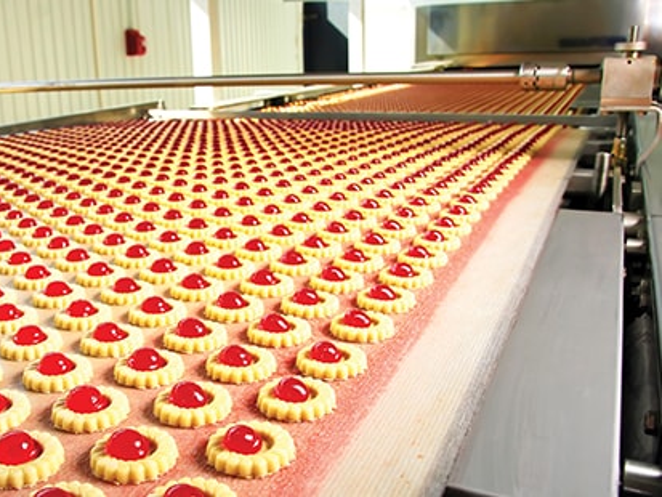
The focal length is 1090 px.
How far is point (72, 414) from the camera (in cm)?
73.7
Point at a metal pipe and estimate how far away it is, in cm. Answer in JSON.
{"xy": [249, 79], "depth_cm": 197.3}
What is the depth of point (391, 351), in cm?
84.8
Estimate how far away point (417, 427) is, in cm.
72.3
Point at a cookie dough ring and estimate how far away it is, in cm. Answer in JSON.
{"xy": [137, 465], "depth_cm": 66.9}
